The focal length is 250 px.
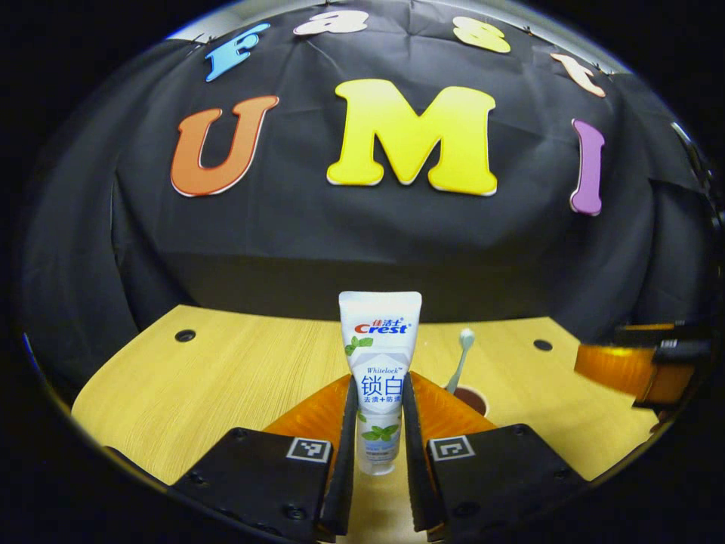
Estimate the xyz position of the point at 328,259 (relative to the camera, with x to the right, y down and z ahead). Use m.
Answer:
(-0.068, -0.029, 0.481)

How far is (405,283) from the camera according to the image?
19.52 inches

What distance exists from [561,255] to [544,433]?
46.2cm

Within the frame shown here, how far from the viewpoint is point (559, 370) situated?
0.304 metres

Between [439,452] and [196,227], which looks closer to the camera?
[439,452]

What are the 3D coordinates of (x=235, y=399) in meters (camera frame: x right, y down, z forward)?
(-0.194, 0.210, 0.275)

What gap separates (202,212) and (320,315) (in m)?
0.389

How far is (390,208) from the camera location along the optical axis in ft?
1.495

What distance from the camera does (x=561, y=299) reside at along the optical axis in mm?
480

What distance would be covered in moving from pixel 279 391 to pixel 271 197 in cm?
40.3

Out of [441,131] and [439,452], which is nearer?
[439,452]

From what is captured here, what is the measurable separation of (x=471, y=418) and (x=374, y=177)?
457mm

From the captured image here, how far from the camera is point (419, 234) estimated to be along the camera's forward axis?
0.467 m

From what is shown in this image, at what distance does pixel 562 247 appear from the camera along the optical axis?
0.432m

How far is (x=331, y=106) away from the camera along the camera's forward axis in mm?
390

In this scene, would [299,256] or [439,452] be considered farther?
[299,256]

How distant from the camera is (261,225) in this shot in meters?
0.463

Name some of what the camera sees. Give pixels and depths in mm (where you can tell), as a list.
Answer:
- cup [471,398]
- toothpaste tube [380,363]: 131 mm
- toothbrush [462,359]
- wooden worktop [241,370]: 338 mm
